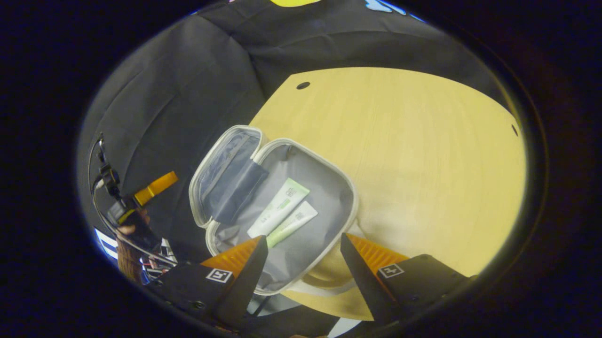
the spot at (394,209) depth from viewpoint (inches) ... 7.9
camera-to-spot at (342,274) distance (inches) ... 7.3
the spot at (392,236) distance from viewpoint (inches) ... 7.2
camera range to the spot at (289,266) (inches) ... 8.8
